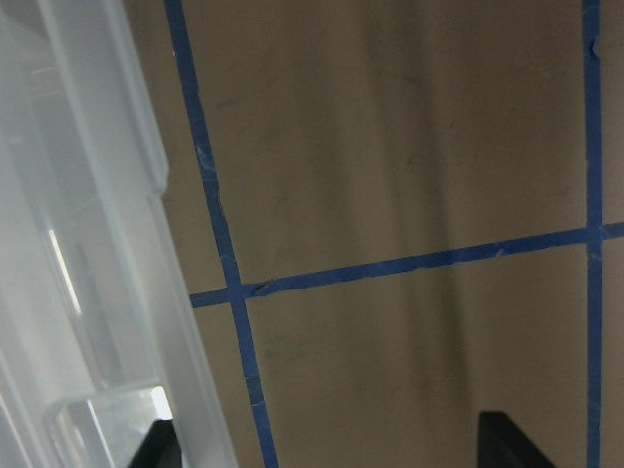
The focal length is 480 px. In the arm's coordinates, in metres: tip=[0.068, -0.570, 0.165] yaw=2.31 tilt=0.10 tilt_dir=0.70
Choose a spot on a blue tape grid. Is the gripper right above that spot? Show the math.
Blue tape grid: at (593, 235)
Going straight down, the gripper lands at: (310, 289)
Error right in the image ≈ 0.184 m
Error up in the image ≈ 0.034 m
Image right, in the arm's axes = (cos(yaw), sin(yaw)) = (cos(2.31), sin(2.31)) = (-0.674, 0.739)
Image up, in the arm's axes = (-sin(yaw), cos(yaw)) = (-0.739, -0.674)
Move = error right * image right + error up * image up = 0.184 * (-0.674, 0.739) + 0.034 * (-0.739, -0.674) = (-0.149, 0.113) m
Goal = tip + move = (0.068, -0.570) + (-0.149, 0.113) = (-0.081, -0.457) m
Distance to move = sqrt((-0.149)^2 + 0.113^2) = 0.187 m
Lined up (within 0.02 m)? 0.187 >= 0.02, so no
